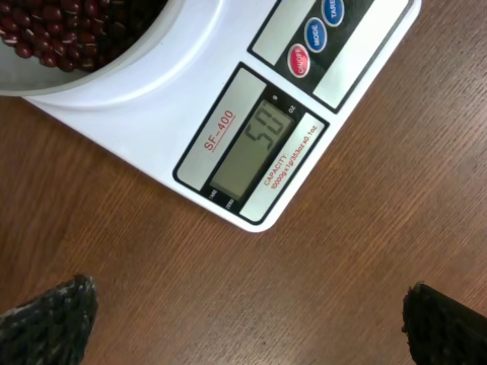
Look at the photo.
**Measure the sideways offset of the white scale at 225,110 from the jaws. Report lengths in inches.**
0.6 inches to the left.

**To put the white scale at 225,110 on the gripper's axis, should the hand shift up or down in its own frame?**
Up.

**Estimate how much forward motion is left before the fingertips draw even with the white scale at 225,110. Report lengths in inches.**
About 3.7 inches.

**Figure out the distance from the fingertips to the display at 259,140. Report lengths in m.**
About 0.094 metres.

